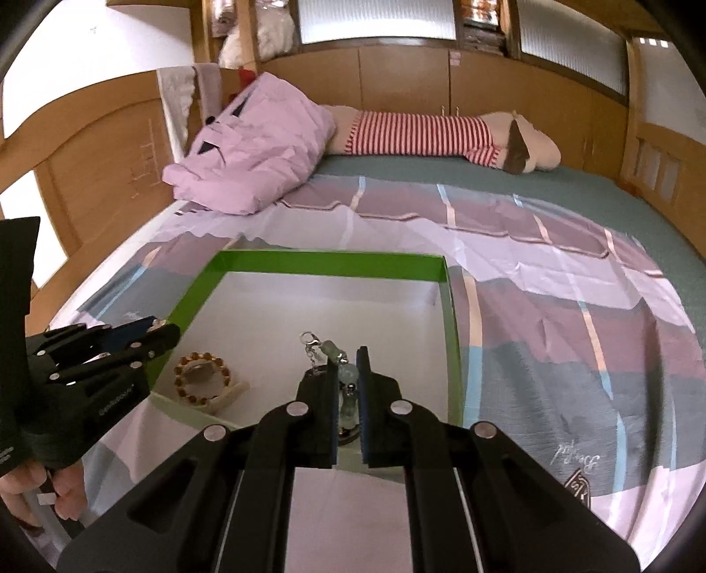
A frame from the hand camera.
Give me the depth of the spot at column 481, row 117.
Answer:
roughly 0.791 metres
Which object has the greater depth, the spot at column 467, row 438 or the spot at column 429, row 330?
Answer:
the spot at column 429, row 330
how far the spot at column 429, row 330 from the spot at column 481, row 117
Answer:
roughly 0.942 metres
So how far away from us is the spot at column 446, row 276 in this picture?
Answer:
roughly 0.251 metres
Which of the spot at column 407, row 187 and the spot at column 488, row 350 is at the greater distance from the camera?
Answer:
the spot at column 407, row 187
Distance, the spot at column 446, row 276 to the spot at column 467, row 438?
Answer:
roughly 0.201 metres
Checking: how far is the spot at column 487, row 367 from my camera right now?
Answer:
roughly 0.245 metres
